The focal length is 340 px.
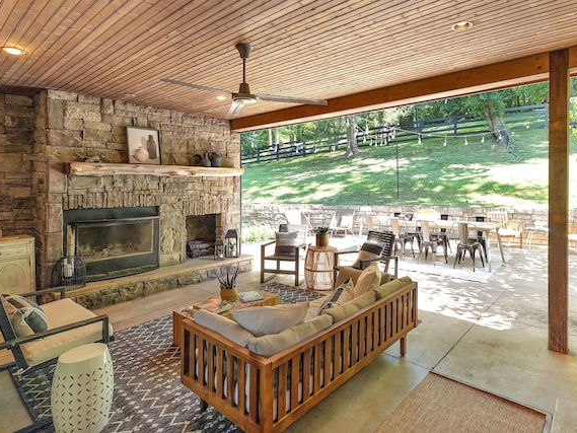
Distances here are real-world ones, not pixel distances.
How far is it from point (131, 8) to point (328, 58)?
1.79 metres

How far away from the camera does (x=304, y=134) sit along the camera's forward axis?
19.8m

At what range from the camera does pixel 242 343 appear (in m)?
2.02

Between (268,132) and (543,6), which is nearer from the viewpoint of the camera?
(543,6)

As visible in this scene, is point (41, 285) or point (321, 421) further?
point (41, 285)

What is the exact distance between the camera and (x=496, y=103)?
47.2 feet

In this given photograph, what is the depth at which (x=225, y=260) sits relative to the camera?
6.12m

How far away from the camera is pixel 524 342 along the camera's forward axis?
3.45 meters

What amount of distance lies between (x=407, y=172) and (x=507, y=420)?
12.4 metres

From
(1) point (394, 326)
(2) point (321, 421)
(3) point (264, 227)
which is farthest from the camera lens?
(3) point (264, 227)

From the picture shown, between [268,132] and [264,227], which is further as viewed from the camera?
[268,132]

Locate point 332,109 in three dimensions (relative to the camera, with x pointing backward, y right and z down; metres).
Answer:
(-4.99, 0.63, -1.56)

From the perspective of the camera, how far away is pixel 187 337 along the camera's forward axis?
238cm

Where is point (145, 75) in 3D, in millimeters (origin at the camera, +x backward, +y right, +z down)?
(-3902, -1624, -1601)

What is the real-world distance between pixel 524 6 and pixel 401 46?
3.06ft

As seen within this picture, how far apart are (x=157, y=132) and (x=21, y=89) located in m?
1.73

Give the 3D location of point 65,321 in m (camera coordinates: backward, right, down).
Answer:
(-2.92, -1.90, 0.90)

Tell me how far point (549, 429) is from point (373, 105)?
3757 mm

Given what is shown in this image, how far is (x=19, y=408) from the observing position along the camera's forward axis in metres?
2.46

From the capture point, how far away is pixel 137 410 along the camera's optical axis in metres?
2.43

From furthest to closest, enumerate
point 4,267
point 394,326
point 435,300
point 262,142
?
point 262,142, point 435,300, point 4,267, point 394,326

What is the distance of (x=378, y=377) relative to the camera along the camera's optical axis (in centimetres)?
283

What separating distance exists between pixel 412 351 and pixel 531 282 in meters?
3.50
